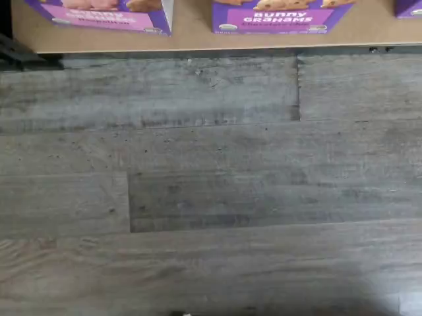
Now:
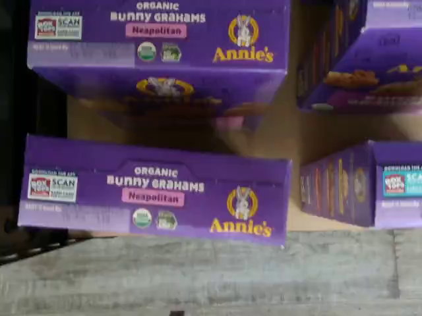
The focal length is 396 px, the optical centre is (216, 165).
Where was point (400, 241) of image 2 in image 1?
[302, 74]
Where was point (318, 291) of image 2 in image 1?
[233, 116]
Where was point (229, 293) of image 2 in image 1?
[159, 118]
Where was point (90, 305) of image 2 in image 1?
[39, 128]
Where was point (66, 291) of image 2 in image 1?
[18, 117]
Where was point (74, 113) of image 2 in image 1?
out of view
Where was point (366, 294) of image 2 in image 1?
[273, 117]
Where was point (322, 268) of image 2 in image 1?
[237, 96]
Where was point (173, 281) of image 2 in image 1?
[111, 108]
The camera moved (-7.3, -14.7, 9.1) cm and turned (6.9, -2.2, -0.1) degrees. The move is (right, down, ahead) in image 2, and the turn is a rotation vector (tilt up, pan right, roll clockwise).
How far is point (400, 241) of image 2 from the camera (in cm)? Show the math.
Same point in image 1: (302, 74)
Lens distortion: small
With the camera's turn undone = (302, 74) rotated by (-6.9, 2.2, 0.1) degrees = (316, 123)
Parallax in y = 123 - 241 = -118 px
Pixels from centre = 123 - 165 = -42 px
Depth = (focal length * move down - pixels from centre * move ahead) / parallax = (396 * (-14.7) - (-42) * 9.1) / (-118) = (-5821.2 - (-382.2)) / (-118) = -5439 / (-118) = 46.1 cm
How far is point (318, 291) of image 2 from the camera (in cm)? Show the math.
Same point in image 1: (233, 116)
Lens distortion: small
With the camera's turn undone = (233, 116) rotated by (-6.9, 2.2, 0.1) degrees = (248, 164)
Parallax in y = 164 - 291 = -127 px
Pixels from centre = 164 - 165 = -1 px
Depth = (focal length * move down - pixels from centre * move ahead) / parallax = (396 * (-14.7) - (-1) * 9.1) / (-127) = (-5821.2 - (-9.1)) / (-127) = -5812.1 / (-127) = 45.8 cm
